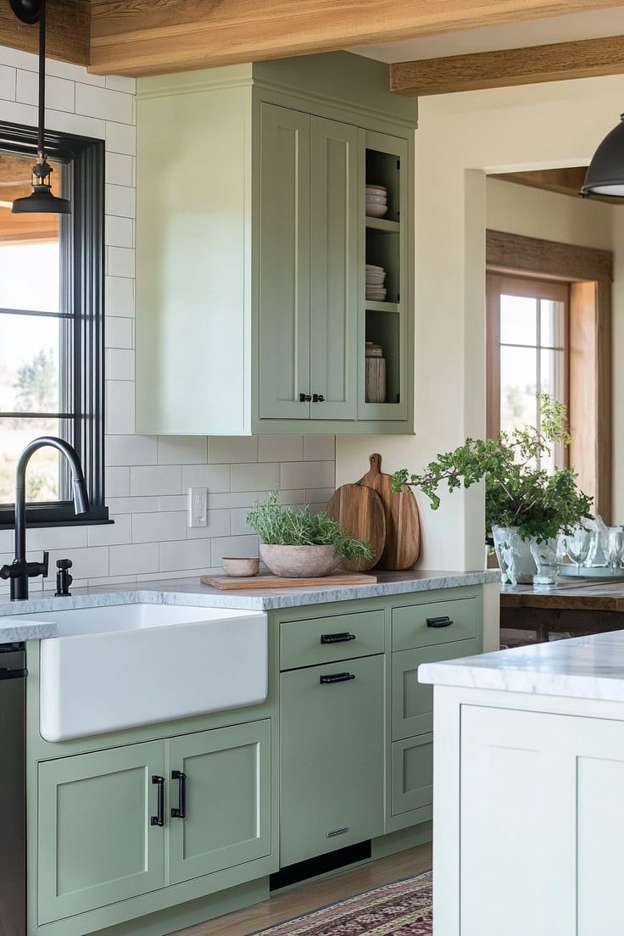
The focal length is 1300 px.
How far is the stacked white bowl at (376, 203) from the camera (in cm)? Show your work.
Endpoints: (376, 185), (376, 218)
Real size ≈ 12.3 cm
Size in pixels = 218 - 185 = 33 px
Distance from the camera = focal length * real size / size in pixels = 1300 * 12.3 / 33 = 484.5 cm
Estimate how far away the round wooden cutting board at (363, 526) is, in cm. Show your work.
Endpoints: (346, 484), (372, 569)
Real size ≈ 34.8 cm
Size in pixels = sqrt((372 - 346)^2 + (569 - 484)^2) = 89 px
Distance from the camera = focal length * real size / size in pixels = 1300 * 34.8 / 89 = 508.3 cm
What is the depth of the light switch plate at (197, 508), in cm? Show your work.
Endpoints: (197, 487), (197, 528)
Real size ≈ 14.8 cm
Size in pixels = 528 - 487 = 41 px
Distance from the camera = focal length * real size / size in pixels = 1300 * 14.8 / 41 = 469.3 cm
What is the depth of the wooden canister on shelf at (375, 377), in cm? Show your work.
Endpoints: (375, 344), (375, 403)
Real size ≈ 22.7 cm
Size in pixels = 403 - 344 = 59 px
Distance from the camera = focal length * real size / size in pixels = 1300 * 22.7 / 59 = 500.2 cm
